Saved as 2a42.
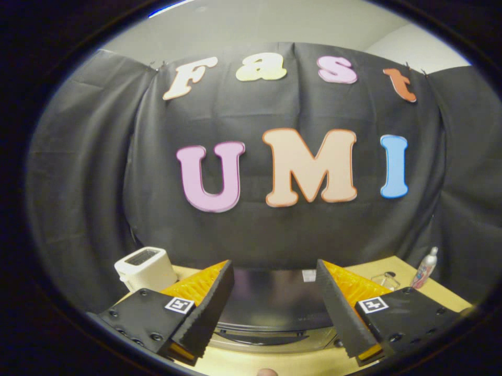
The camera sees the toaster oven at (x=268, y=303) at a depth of 377 mm.
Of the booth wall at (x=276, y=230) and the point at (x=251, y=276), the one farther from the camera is the booth wall at (x=276, y=230).
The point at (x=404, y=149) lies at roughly 533 mm from the camera.
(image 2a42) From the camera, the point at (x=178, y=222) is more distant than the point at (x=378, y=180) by 119 mm.
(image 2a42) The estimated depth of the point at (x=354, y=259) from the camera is 605 mm.
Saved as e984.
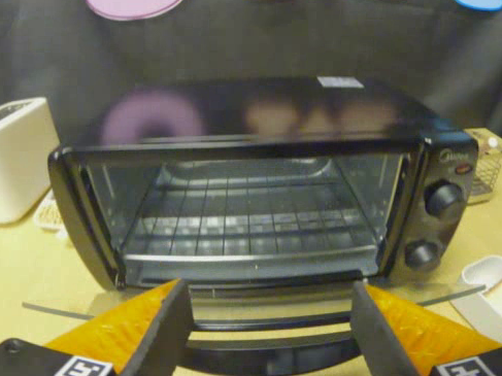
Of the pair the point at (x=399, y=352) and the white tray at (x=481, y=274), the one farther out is the white tray at (x=481, y=274).
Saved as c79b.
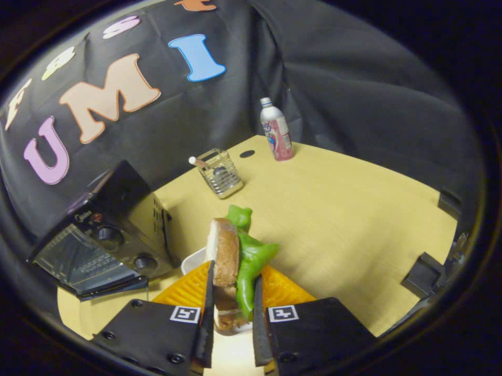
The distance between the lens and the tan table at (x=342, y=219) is 245 mm.
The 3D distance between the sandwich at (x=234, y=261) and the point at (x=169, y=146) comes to 636 mm.
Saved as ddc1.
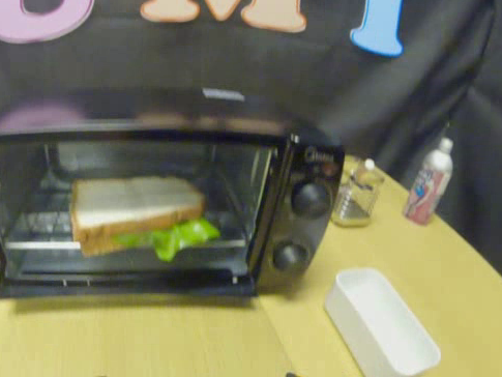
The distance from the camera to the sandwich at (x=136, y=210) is 272 mm.
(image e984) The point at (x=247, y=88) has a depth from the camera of 343 mm.
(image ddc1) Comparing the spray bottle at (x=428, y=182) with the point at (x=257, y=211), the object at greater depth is the spray bottle at (x=428, y=182).
